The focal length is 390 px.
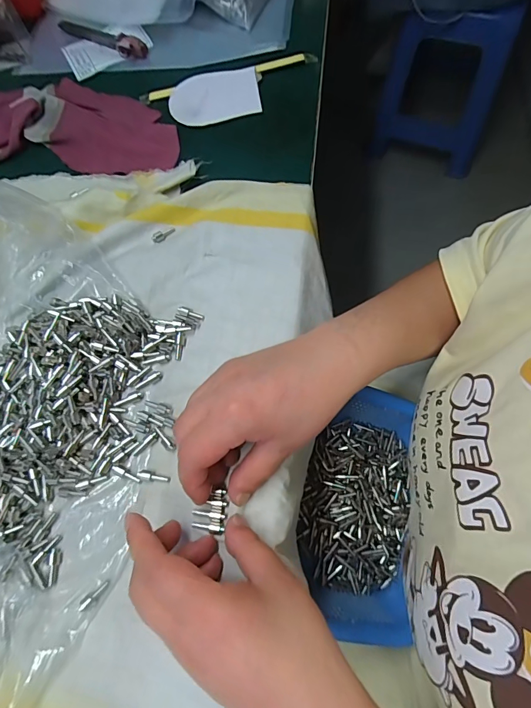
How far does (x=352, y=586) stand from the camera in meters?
0.389

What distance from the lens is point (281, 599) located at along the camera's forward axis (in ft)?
0.669

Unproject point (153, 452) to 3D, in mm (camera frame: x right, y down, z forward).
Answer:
(-83, 73, 291)

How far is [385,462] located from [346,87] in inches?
57.02

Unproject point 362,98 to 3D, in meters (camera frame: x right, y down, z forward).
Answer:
(0.357, -0.944, 1.449)

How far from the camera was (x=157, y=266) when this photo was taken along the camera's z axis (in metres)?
0.348

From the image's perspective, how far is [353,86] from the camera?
4.563 ft

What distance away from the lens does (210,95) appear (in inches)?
16.93

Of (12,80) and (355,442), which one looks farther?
(12,80)

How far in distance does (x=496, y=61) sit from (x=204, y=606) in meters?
1.448

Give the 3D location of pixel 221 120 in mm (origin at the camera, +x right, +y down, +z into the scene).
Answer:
(-46, -247, 415)

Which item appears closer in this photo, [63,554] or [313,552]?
[63,554]

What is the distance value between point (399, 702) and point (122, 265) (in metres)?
0.463

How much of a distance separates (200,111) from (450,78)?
107.3 cm

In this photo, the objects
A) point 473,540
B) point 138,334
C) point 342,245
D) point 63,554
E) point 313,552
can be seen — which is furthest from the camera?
point 342,245

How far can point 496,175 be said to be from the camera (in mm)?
1458

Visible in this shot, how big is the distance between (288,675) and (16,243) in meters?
0.365

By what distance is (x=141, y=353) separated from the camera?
12.50 inches

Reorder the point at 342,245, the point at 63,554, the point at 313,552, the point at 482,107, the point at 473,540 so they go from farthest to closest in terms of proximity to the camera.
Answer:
the point at 342,245 → the point at 482,107 → the point at 313,552 → the point at 63,554 → the point at 473,540

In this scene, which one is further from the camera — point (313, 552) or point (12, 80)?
point (12, 80)

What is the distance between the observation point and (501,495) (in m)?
0.210

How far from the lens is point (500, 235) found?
0.287 m

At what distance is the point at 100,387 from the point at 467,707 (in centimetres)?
29.8
